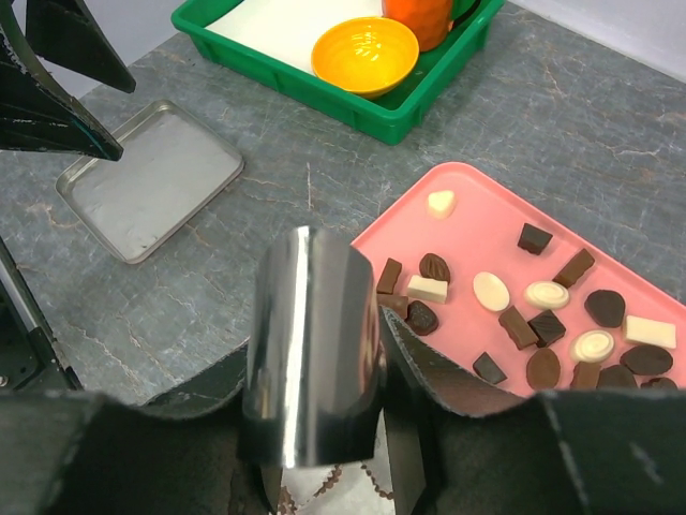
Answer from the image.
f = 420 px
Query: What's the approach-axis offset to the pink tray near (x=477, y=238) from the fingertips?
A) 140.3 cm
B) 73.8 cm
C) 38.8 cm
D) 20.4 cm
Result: D)
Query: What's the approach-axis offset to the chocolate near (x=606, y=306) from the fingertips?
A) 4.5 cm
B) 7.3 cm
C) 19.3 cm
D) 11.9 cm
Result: D)
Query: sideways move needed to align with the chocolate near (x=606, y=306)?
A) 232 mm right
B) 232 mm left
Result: A)
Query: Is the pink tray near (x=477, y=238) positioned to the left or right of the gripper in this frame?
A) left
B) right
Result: B)
